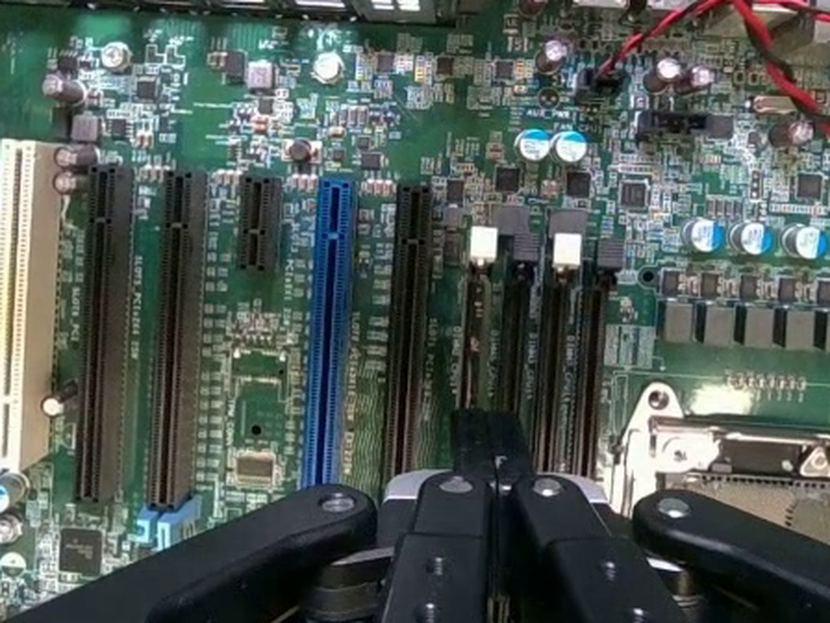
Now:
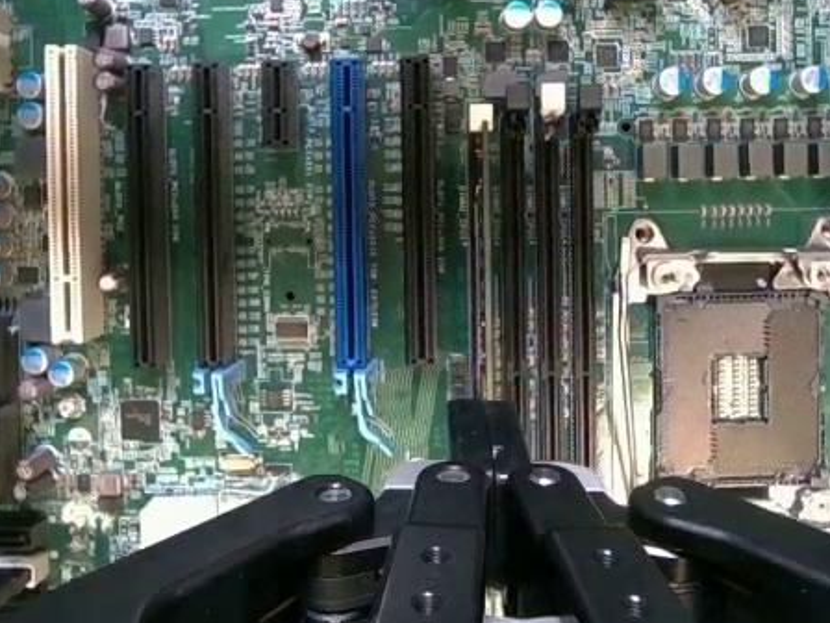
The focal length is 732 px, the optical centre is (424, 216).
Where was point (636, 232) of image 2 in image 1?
[649, 396]
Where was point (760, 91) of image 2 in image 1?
[806, 255]
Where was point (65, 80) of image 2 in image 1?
[21, 179]
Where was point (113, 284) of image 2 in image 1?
[59, 407]
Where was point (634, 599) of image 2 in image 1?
on the gripper
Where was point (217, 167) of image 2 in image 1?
[185, 285]
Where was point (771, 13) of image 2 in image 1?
[826, 161]
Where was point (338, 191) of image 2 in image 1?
[316, 322]
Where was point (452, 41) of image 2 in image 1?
[460, 163]
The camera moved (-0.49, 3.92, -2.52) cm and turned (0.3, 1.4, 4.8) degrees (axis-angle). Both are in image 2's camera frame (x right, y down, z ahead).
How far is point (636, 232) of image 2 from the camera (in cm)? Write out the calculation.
Match in image 1: (649, 396)
Lens distortion: small
Corrected for the turn = (649, 396) rotated by (-0.3, -1.4, -4.8) degrees = (644, 380)
Shift in y = 380 - 232 = 148 px
Pixels from centre = 380 - 216 = 164 px
Depth = (focal length · move down - pixels from centre · move ahead) / shift = (732 · 3.92 - 164 · (-2.52)) / 148 = (2869.44 - (-413.28)) / 148 = 3282.72 / 148 = 22.2 cm
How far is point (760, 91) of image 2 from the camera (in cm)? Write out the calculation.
Match in image 1: (806, 255)
Lens distortion: small
Corrected for the turn = (806, 255) rotated by (-0.3, -1.4, -4.8) degrees = (786, 227)
Shift in y = 227 - 91 = 136 px
Pixels from centre = 227 - 216 = 11 px
Depth = (focal length · move down - pixels from centre · move ahead) / shift = (732 · 3.92 - 11 · (-2.52)) / 136 = (2869.44 - (-27.72)) / 136 = 2897.16 / 136 = 21.3 cm
